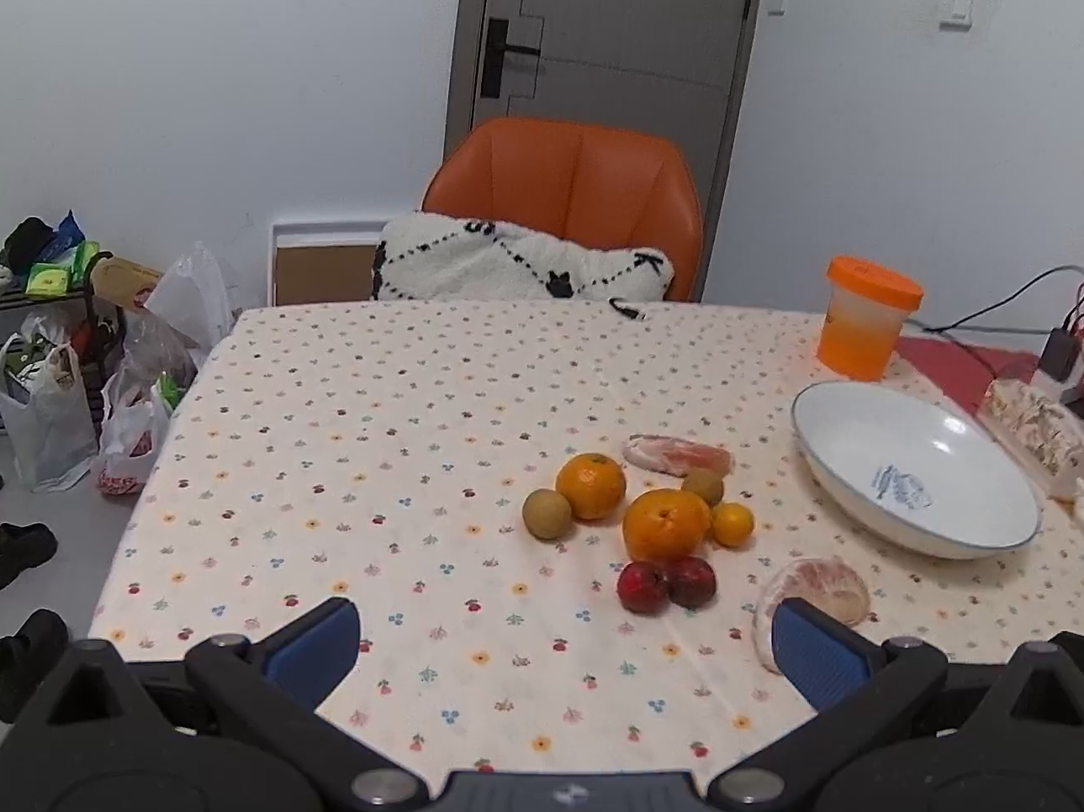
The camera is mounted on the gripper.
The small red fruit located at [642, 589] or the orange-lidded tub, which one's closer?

the small red fruit

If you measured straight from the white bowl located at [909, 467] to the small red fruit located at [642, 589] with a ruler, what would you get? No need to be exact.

0.28 m

